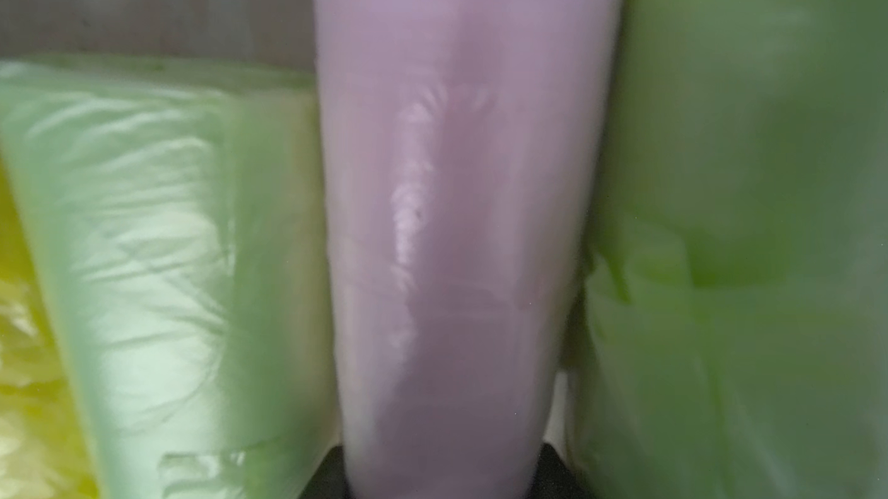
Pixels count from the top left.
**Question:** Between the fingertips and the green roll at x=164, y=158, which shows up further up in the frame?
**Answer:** the green roll at x=164, y=158

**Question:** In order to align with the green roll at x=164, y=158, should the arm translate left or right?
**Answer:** left

